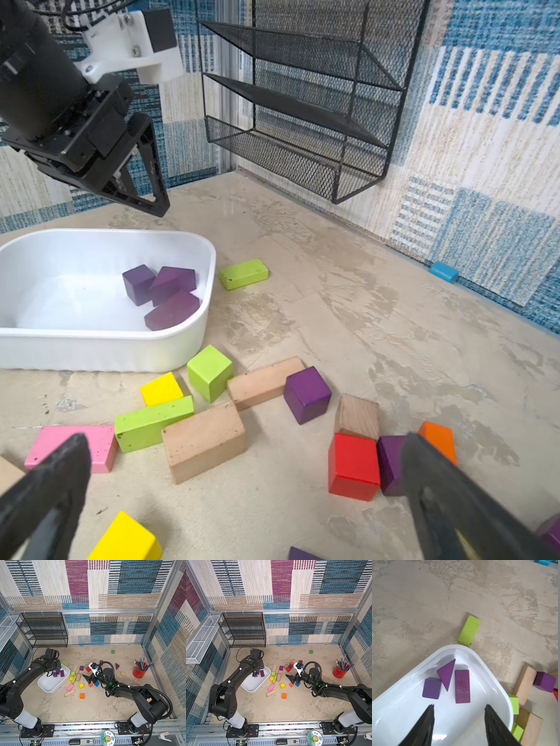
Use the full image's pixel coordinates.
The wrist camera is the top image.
Question: How far is the cube located at x=308, y=395 from me, looking through this camera? In meters, please.
Answer: 0.266 m

Question: How big is the sideways gap from the hand to the cube located at x=308, y=395, and which way? In meters, please.
Answer: 0.050 m right

